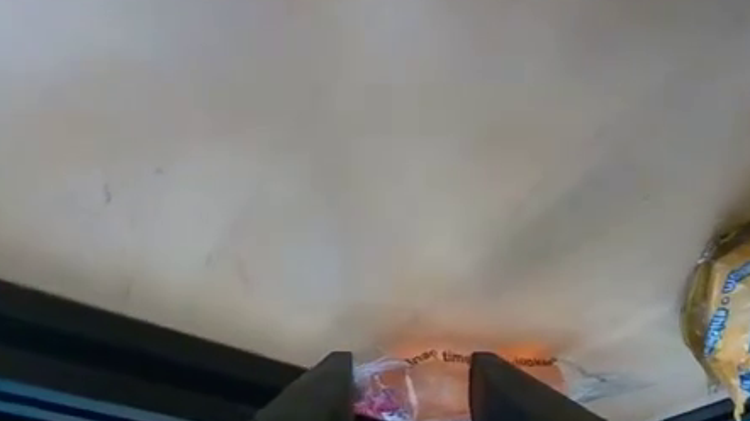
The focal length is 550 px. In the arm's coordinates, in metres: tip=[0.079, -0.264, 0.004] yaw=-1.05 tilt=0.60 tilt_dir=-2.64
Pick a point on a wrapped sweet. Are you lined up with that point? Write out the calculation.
Wrapped sweet: at (416, 387)
Where the gripper would land if lowered vertically: (416, 311)
Offset right in the image ≈ -0.001 m
Offset up in the image ≈ -0.009 m
Image right, in the arm's axes = (cos(yaw), sin(yaw)) = (cos(-1.05), sin(-1.05)) = (0.498, -0.867)
Image up, in the arm's axes = (-sin(yaw), cos(yaw)) = (0.867, 0.498)
Move = offset right × image right + offset up × image up = -0.001 × (0.498, -0.867) + (-0.009) × (0.867, 0.498) = (-0.008, -0.004) m
New position = tip + move = (0.079, -0.264) + (-0.008, -0.004) = (0.071, -0.268) m
Length of the move = √((-0.008)² + (-0.004)²) = 0.009 m
Lined up (within 0.02 m)? 0.009 < 0.02, so yes
